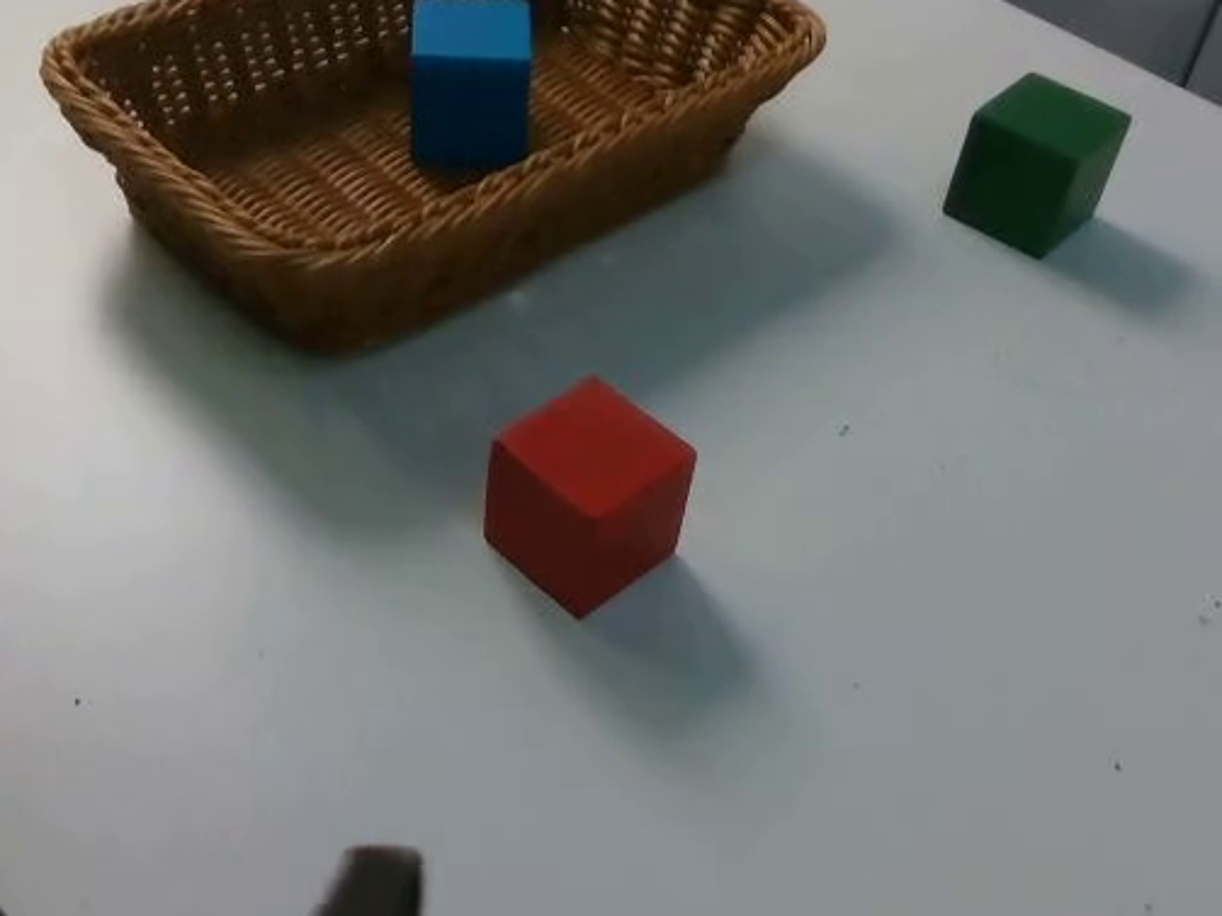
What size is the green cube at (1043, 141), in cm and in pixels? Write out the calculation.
Real span ≈ 6.8 cm
Edges: (1000, 239), (1067, 88)
Apparent span = √((1067 - 1000)² + (239 - 88)²) = 165 px
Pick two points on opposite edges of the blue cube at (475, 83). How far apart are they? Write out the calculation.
Real span ≈ 4.9 cm
Edges: (411, 83), (528, 83)
Apparent span = 528 - 411 = 117 px
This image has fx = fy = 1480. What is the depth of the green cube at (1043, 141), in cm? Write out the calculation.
Depth = focal length × real span / apparent span = 1480 × 6.8 / 165 = 61.0 cm
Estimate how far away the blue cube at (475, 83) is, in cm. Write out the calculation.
Depth = focal length × real span / apparent span = 1480 × 4.9 / 117 = 62.0 cm
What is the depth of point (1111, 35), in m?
0.83
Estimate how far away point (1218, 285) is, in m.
0.64
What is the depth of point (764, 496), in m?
0.54
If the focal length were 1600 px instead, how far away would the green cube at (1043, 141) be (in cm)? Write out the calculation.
Depth = focal length × real span / apparent span = 1600 × 6.8 / 165 = 65.9 cm
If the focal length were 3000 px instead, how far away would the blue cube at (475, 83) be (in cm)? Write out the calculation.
Depth = focal length × real span / apparent span = 3000 × 4.9 / 117 = 125.6 cm
